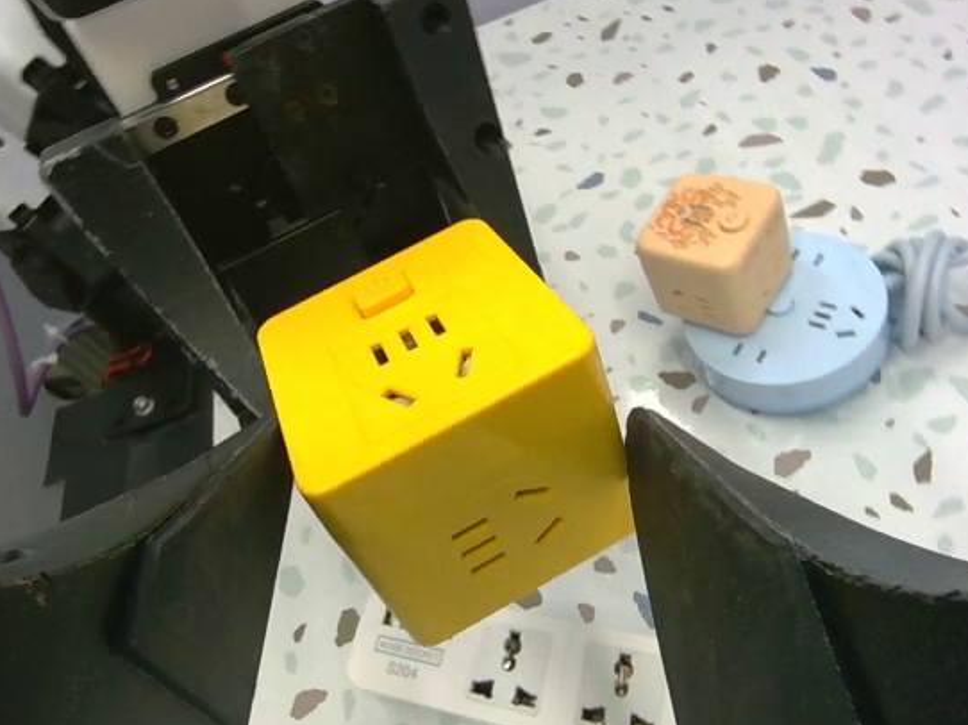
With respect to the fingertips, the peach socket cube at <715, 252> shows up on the right side of the frame.
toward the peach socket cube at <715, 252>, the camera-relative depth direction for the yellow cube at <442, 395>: farther
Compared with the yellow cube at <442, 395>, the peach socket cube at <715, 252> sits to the right in the photo.
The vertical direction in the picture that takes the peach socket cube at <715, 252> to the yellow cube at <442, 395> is down.
